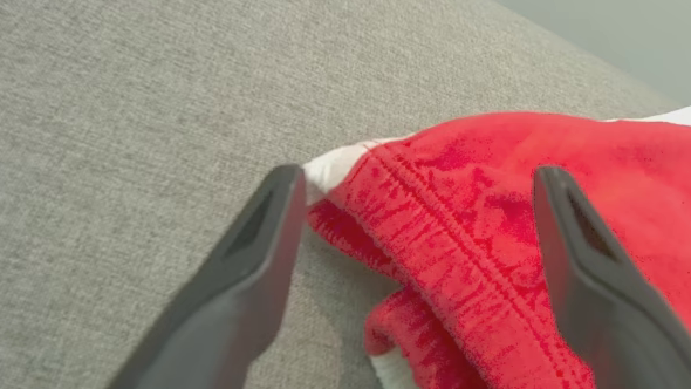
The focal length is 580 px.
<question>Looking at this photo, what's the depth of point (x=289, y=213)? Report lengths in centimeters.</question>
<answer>9.7 cm or so.</answer>
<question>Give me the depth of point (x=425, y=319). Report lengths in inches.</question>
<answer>Looks like 5.4 in.</answer>
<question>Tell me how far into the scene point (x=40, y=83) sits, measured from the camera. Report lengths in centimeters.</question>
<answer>Roughly 15.4 cm from the viewpoint.</answer>
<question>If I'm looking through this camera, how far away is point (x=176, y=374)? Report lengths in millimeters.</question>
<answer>Approximately 70 mm.</answer>
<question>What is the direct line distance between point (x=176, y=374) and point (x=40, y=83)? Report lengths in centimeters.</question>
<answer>I'd say 11.4 cm.</answer>
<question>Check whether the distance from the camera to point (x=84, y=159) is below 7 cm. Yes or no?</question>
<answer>no</answer>
